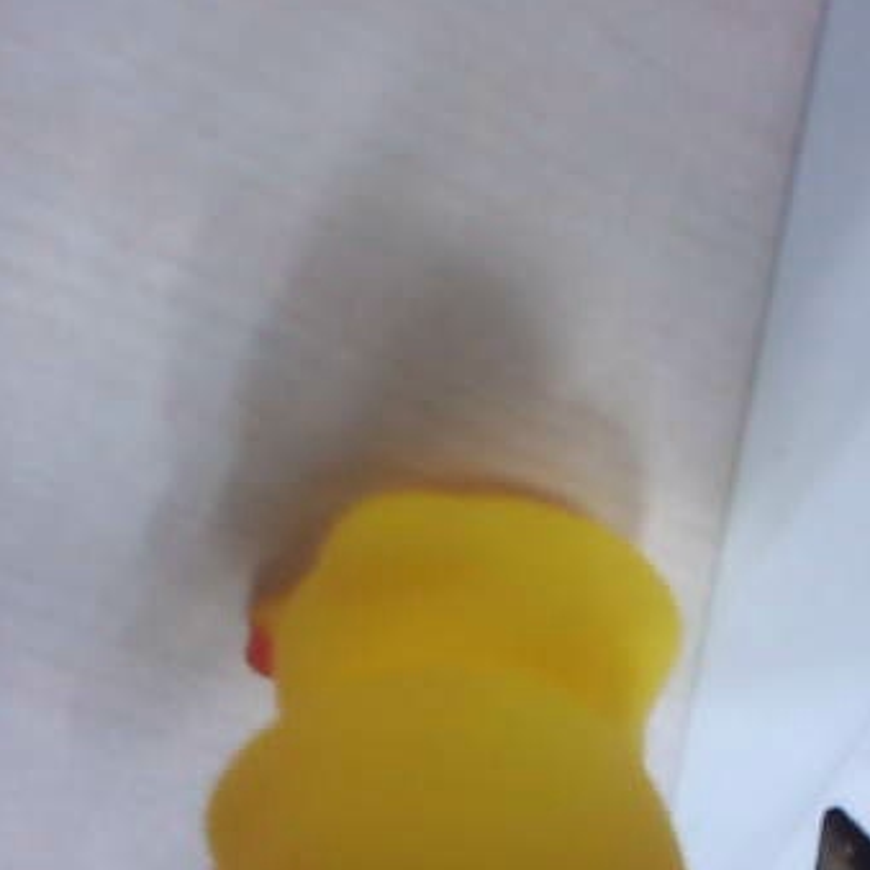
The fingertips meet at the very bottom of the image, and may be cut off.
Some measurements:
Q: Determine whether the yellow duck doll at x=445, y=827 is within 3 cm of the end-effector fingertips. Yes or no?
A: Yes
